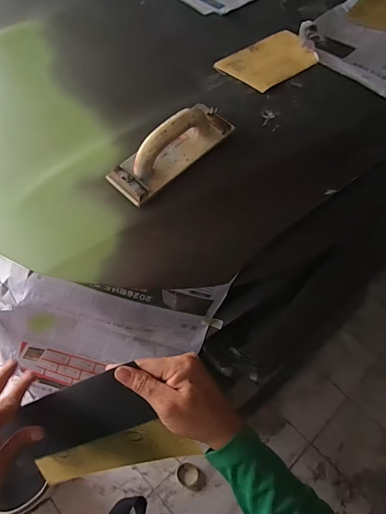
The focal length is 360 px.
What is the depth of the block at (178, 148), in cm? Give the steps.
Opposite edges: (118, 191), (217, 112)
Actual span ≈ 20.5 cm
Span in pixels = √((217 - 118)² + (191 - 112)²) = 127 px
Distance from the camera = focal length × actual span / span in pixels = 360 × 20.5 / 127 = 58.1 cm
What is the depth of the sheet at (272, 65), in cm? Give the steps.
Opposite edges: (220, 72), (297, 35)
Actual span ≈ 17.8 cm
Span in pixels = √((297 - 220)² + (72 - 35)²) = 85 px
Distance from the camera = focal length × actual span / span in pixels = 360 × 17.8 / 85 = 75.4 cm
